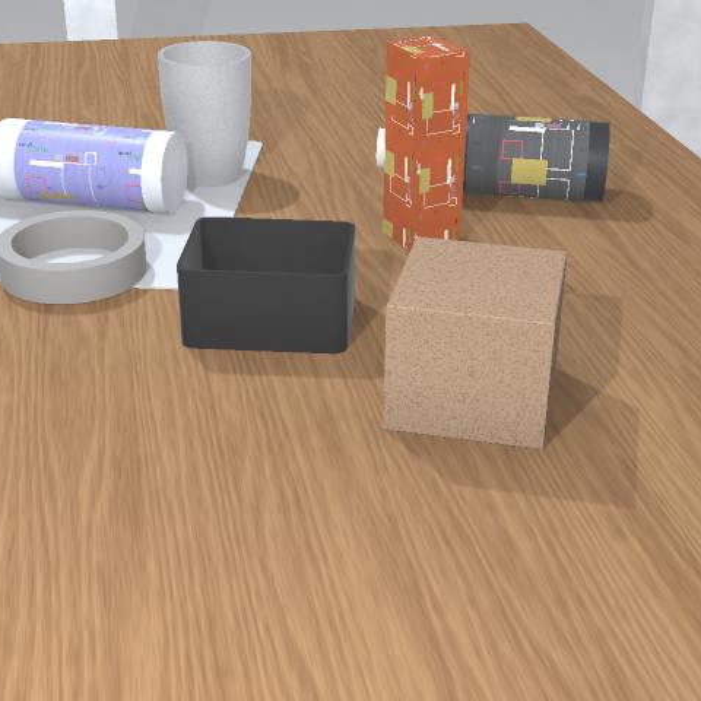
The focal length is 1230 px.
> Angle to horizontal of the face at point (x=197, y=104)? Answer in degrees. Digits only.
87
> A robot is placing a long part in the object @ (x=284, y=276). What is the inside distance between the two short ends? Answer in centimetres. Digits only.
9.7
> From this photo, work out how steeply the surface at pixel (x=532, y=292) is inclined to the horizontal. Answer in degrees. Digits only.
0
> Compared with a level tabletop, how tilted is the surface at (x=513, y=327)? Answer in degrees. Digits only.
88
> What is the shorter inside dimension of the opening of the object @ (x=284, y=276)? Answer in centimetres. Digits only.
7.6
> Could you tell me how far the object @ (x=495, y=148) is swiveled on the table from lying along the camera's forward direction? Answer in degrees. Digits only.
81
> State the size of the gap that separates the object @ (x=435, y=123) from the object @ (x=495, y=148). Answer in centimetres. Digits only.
4.3
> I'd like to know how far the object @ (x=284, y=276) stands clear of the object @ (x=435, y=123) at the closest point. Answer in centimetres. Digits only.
7.7
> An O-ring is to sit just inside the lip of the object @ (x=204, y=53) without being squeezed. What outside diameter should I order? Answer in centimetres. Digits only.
6.2
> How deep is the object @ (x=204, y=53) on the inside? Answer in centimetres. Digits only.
9.7
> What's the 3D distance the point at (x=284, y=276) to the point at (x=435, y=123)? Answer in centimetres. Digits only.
17.7
